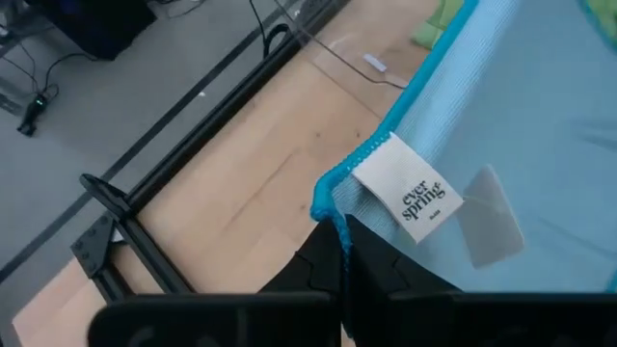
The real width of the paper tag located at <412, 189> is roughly 2cm.
